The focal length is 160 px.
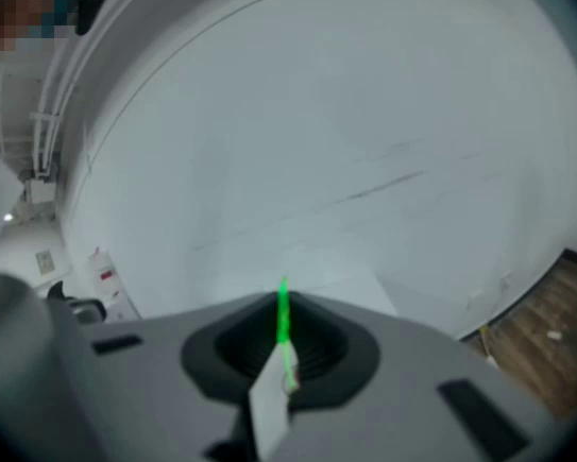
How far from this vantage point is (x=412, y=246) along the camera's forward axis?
53.0 centimetres

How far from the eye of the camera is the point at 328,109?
0.46m

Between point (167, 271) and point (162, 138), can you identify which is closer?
point (162, 138)

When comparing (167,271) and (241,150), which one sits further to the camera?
(167,271)

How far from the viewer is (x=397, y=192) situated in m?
0.49

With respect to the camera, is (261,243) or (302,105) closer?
(302,105)

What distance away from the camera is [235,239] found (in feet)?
2.17

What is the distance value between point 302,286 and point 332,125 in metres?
0.62

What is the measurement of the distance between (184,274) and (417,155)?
1.20m

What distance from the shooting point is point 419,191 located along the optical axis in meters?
0.47

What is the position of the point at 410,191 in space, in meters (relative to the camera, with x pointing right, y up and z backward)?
(0.433, 0.129, -0.481)

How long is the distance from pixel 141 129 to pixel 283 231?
1003 mm

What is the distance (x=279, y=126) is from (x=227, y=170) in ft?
0.86

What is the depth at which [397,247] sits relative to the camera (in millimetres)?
543

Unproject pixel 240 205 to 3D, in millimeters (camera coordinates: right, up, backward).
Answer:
(-190, 100, -615)

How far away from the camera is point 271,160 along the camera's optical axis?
1.791ft

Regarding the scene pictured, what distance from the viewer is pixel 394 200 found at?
50.1 cm
